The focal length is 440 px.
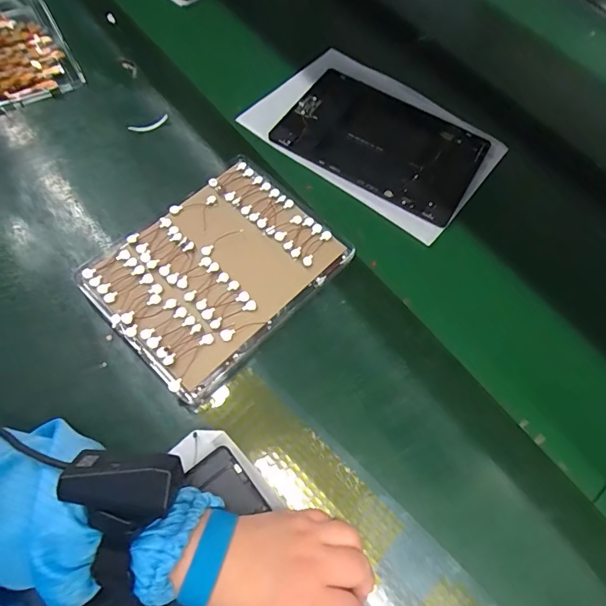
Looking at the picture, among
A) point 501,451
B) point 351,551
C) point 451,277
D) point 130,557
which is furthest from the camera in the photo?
point 451,277

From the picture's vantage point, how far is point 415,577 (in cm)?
33.5

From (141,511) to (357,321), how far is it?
0.243 metres

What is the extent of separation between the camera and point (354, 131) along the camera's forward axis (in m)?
0.539

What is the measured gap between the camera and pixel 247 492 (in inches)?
13.86

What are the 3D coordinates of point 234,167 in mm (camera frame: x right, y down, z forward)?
(-72, -142, 458)

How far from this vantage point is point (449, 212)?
494 mm

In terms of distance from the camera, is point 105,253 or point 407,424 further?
point 105,253

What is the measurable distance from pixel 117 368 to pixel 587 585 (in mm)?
423

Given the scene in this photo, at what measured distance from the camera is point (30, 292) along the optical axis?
422 millimetres

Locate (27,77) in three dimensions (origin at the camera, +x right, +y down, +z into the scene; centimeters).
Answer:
(-33.8, -27.7, 53.6)

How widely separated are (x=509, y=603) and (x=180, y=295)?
367 millimetres

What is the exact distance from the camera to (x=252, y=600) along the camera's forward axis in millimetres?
271

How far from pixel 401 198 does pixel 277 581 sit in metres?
0.387

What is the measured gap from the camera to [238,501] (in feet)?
1.139

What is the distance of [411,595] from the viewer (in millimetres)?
332

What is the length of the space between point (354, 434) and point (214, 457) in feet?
0.397

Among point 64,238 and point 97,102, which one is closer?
point 64,238

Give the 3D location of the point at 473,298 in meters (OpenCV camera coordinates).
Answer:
(0.204, -0.005, 0.522)

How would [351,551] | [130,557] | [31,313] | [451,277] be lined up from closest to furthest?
[130,557] < [351,551] < [31,313] < [451,277]

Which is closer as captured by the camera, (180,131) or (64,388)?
(64,388)

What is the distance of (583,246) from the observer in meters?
0.762

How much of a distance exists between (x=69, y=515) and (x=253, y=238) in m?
0.269
